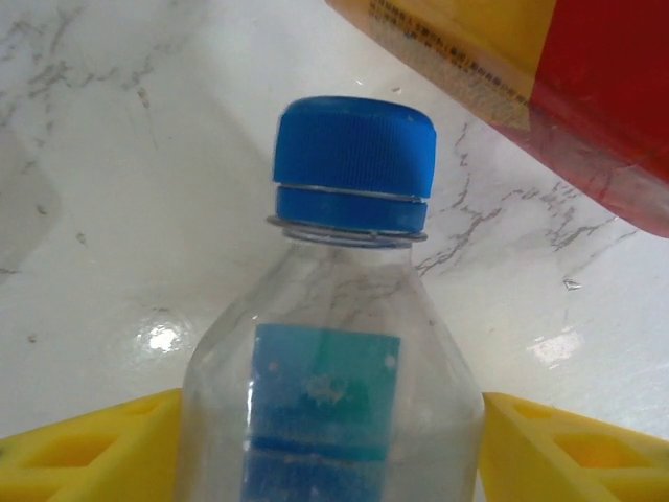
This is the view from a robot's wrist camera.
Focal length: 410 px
**Would you mind estimating how wide the blue cap at (x=353, y=157) is?**
roughly 30 millimeters

**Measure how far the blue cap at (x=353, y=157) and the blue-capped bottle at (x=330, y=391) are from each other.**
roughly 40 millimeters

**How far into the scene is the blue cap at (x=353, y=157), counting from the camera?**
roughly 71 millimeters

**Looking at this photo, what's the depth of the blue-capped bottle at (x=330, y=391)?**
roughly 68 millimeters

